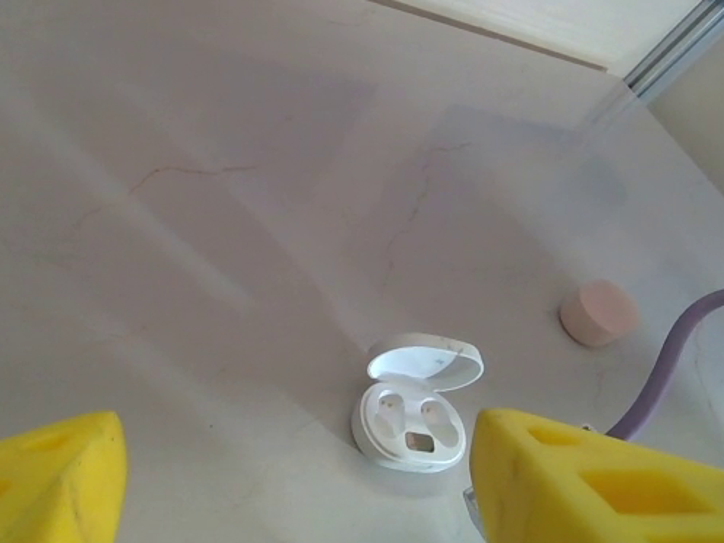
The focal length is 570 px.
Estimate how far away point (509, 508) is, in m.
0.079
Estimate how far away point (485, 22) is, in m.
0.714
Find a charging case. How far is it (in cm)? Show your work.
Location: (410, 430)
Endpoints: (400, 470), (430, 335)
Apparent span = √((430 - 400)² + (470 - 335)²) = 138 px
True span ≈ 6.4 cm
Distance = focal length · true span / apparent span = 570 · 6.4 / 138 = 26.4 cm
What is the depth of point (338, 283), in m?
0.340
